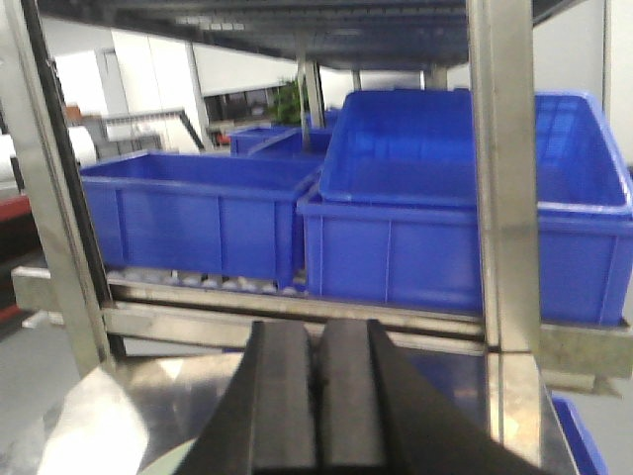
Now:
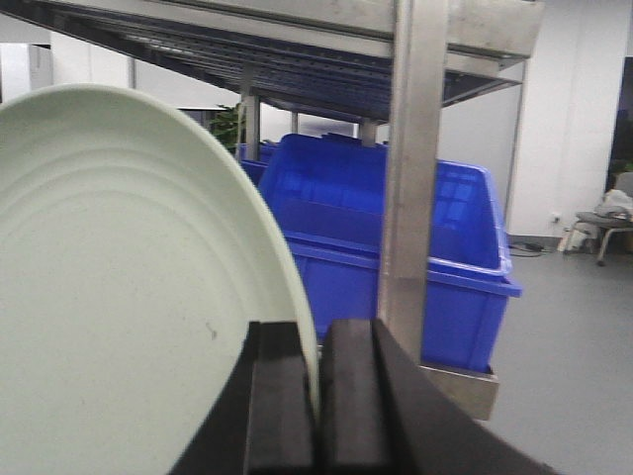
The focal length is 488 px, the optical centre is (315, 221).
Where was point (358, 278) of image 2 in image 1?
[453, 237]
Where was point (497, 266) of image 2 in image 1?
[623, 203]
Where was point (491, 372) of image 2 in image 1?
[626, 325]
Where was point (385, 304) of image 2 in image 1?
[489, 262]
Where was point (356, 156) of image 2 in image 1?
[432, 103]
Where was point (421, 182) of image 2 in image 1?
[518, 115]
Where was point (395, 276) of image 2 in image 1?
[498, 229]
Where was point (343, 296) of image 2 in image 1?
[438, 258]
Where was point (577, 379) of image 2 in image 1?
out of view
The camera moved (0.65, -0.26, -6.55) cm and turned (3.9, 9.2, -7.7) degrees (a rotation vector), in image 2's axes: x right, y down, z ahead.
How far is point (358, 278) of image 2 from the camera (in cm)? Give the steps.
In image 1: (453, 237)
Lens distortion: small
Without the rotation = (453, 237) rotated by (-3.9, -9.2, 7.7) degrees = (367, 282)
Disparity in x = 367 - 358 = 9 px, too small to triangulate
Depth by eye ~ 75.9 cm
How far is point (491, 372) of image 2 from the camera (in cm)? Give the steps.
In image 1: (626, 325)
Lens distortion: small
Without the rotation = (626, 325) rotated by (-3.9, -9.2, 7.7) degrees = (513, 384)
Disparity in x = 513 - 491 = 22 px
Pixels from centre = 513 - 315 = 198 px
Depth = (focal length * move right - pixels from centre * move ahead) / disparity = (488 * 0.65 - 198 * (-6.55)) / 22 = (317.2 - (-1296.9)) / 22 = 1614.1 / 22 = 73.4 cm
